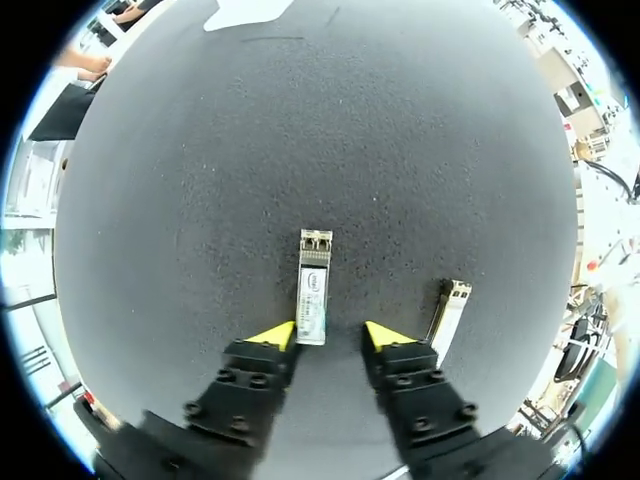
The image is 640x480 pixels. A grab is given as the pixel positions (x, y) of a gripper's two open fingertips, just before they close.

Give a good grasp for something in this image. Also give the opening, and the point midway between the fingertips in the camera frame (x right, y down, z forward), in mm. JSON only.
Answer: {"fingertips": [[276, 287], [348, 291]], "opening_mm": 35, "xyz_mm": [-8, 22, 100]}

